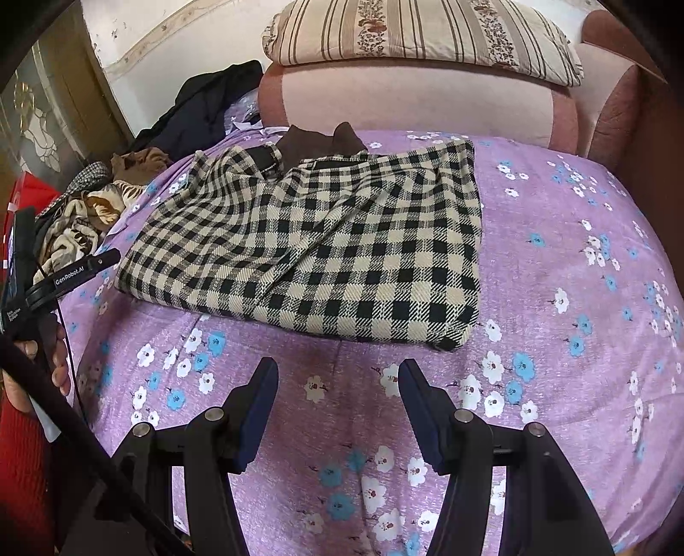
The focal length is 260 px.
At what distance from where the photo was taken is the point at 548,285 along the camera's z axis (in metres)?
0.21

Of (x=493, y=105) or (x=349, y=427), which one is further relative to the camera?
(x=493, y=105)

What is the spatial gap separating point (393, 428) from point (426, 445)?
10.6 cm

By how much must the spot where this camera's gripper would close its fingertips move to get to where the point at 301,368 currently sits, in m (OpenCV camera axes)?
(-0.031, 0.024, 0.080)

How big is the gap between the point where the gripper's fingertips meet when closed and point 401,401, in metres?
0.08

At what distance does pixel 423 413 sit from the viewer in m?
0.08

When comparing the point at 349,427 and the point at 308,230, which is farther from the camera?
the point at 308,230

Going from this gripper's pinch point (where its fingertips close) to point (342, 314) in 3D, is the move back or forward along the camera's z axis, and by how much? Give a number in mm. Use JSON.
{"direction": "forward", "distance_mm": 64}

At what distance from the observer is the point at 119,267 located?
0.26 m

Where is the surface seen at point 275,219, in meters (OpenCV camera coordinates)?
(-0.061, -0.073, 0.245)

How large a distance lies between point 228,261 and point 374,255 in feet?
0.45

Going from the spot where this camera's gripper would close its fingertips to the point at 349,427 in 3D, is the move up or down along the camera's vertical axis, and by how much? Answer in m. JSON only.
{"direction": "down", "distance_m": 0.060}

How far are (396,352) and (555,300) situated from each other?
0.18 metres

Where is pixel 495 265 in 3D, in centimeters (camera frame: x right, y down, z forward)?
(16.4, -3.0, 23.6)

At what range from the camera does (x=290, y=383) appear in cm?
20.2

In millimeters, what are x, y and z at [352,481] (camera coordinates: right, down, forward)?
(11, 131, 149)

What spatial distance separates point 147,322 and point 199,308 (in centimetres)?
11.3

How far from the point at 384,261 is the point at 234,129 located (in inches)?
24.04

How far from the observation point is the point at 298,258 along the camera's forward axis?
0.698 feet

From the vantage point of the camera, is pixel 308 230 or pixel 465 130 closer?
pixel 308 230

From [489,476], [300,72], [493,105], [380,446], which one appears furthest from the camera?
[300,72]

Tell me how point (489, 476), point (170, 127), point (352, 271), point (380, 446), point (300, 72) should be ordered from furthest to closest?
point (170, 127)
point (300, 72)
point (352, 271)
point (380, 446)
point (489, 476)

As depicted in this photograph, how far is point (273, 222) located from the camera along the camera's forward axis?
0.24 metres

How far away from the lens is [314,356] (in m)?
0.21

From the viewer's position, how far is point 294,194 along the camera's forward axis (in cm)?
27.0

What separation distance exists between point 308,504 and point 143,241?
332 mm

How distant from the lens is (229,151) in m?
0.29
